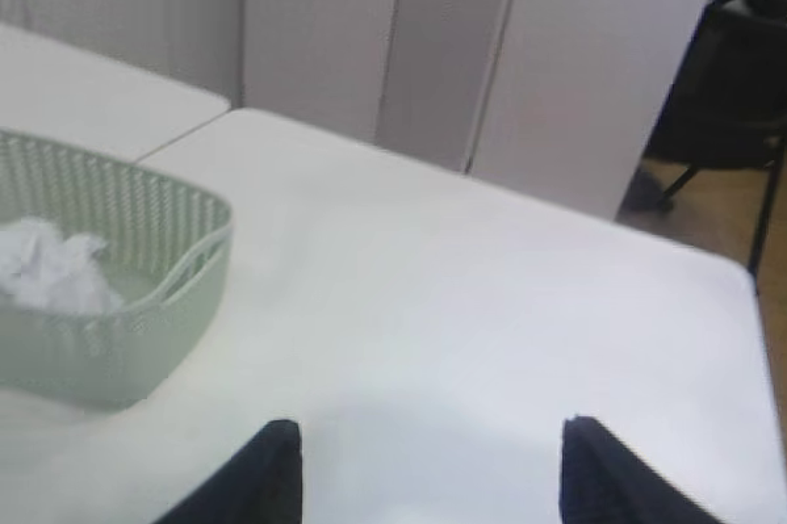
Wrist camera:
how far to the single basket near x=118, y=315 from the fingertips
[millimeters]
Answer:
263
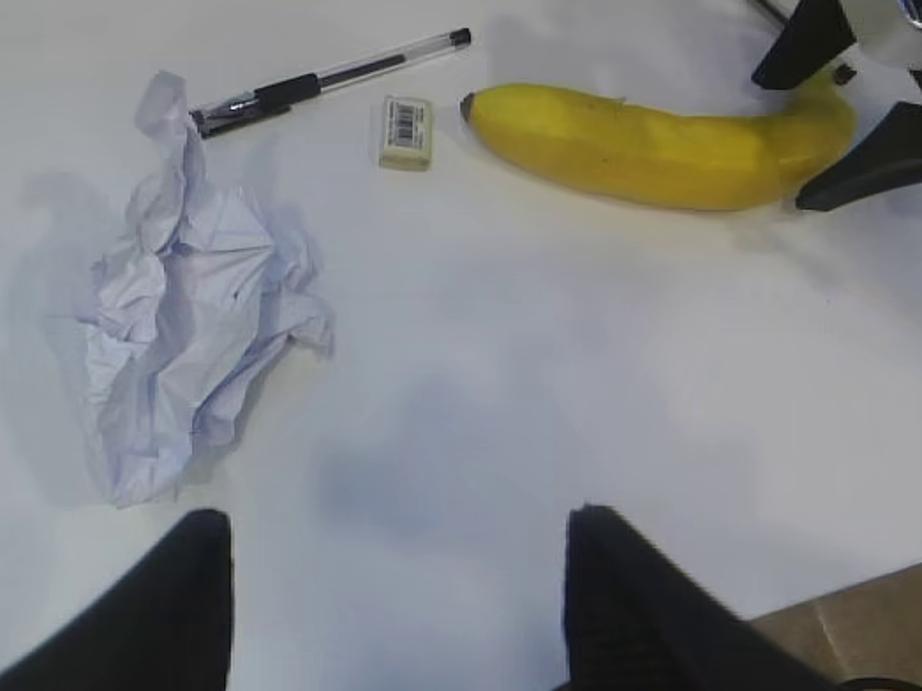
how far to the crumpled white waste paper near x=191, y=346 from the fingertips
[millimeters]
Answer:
194
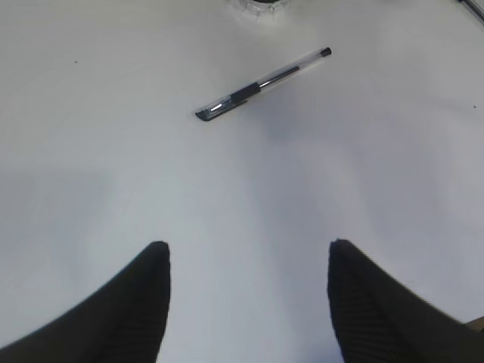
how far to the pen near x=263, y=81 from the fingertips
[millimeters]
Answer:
280
